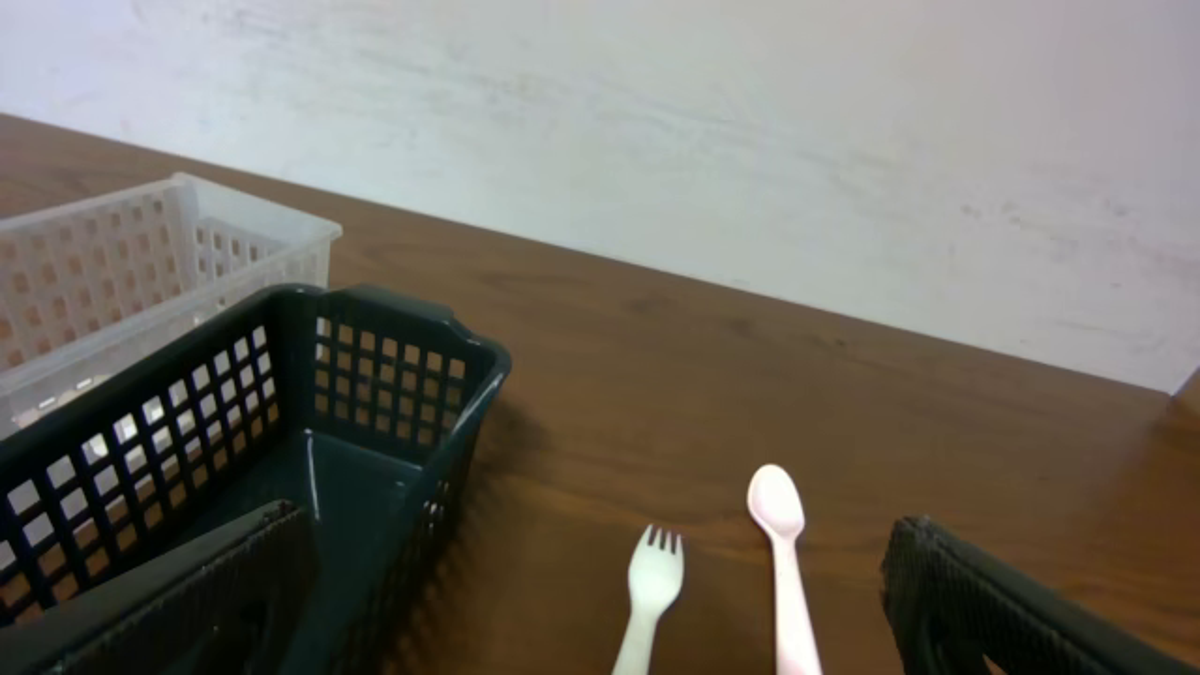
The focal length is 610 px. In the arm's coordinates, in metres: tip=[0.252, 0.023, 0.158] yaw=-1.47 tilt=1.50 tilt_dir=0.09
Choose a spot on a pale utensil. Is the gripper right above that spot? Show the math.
Pale utensil: at (773, 499)
Where the gripper would land: below the image
Offset right in the image ≈ 0.125 m
Offset up in the image ≈ 0.196 m
Image right, in the arm's axes = (cos(yaw), sin(yaw)) = (cos(-1.47), sin(-1.47)) = (0.101, -0.995)
Image up, in the arm's axes = (-sin(yaw), cos(yaw)) = (0.995, 0.101)
Move = offset right × image right + offset up × image up = 0.125 × (0.101, -0.995) + 0.196 × (0.995, 0.101) = (0.208, -0.105) m
New position = tip + move = (0.252, 0.023) + (0.208, -0.105) = (0.460, -0.082) m
Distance to move = √(0.208² + (-0.105)²) = 0.233 m
Lined up (within 0.02 m)? 0.233 ≥ 0.02, so no
